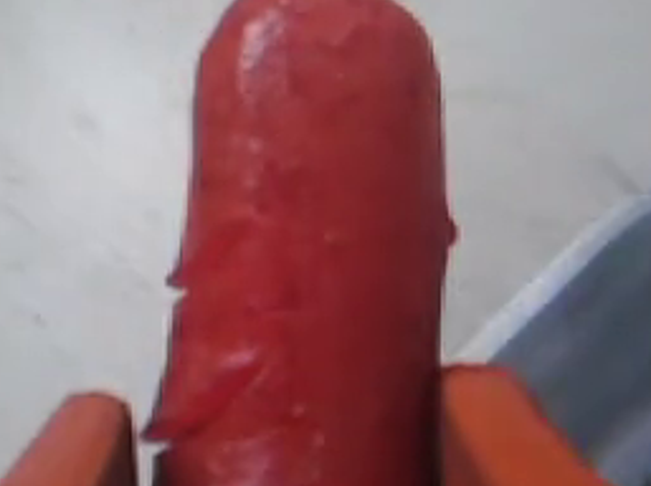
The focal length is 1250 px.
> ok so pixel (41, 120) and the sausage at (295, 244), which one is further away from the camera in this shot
Pixel (41, 120) is the farther one.
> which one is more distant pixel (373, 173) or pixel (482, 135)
Pixel (482, 135).
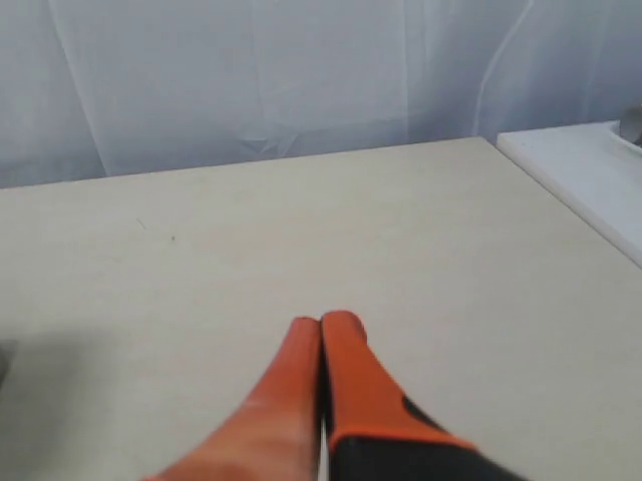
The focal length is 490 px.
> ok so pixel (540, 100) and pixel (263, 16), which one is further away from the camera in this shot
Pixel (540, 100) is the farther one.
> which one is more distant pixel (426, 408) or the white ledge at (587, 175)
The white ledge at (587, 175).
